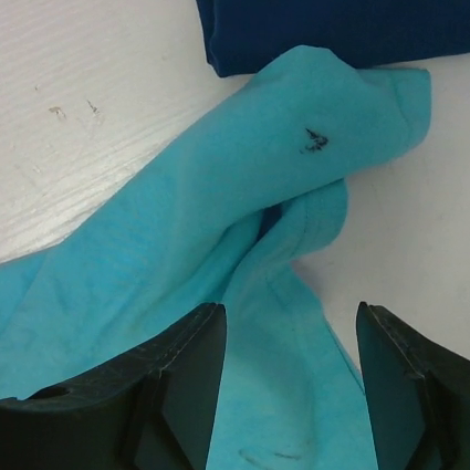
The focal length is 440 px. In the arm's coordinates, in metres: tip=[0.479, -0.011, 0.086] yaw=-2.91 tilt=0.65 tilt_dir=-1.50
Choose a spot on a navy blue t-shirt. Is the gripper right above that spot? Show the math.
Navy blue t-shirt: at (405, 22)
Spot straight below the gripper: (271, 265)
Gap right in the picture ~ 0.058 m
Gap up in the picture ~ 0.107 m
Picture right, in the arm's axes = (cos(yaw), sin(yaw)) = (cos(-2.91), sin(-2.91)) = (-0.973, -0.230)
Picture up, in the arm's axes = (-sin(yaw), cos(yaw)) = (0.230, -0.973)
Move = gap right * picture right + gap up * picture up = 0.058 * (-0.973, -0.230) + 0.107 * (0.230, -0.973) = (-0.032, -0.117) m
New position = tip + move = (0.479, -0.011) + (-0.032, -0.117) = (0.447, -0.128) m
Length of the move = sqrt((-0.032)**2 + (-0.117)**2) = 0.121 m
Lined up (within 0.02 m)? 0.121 >= 0.02, so no
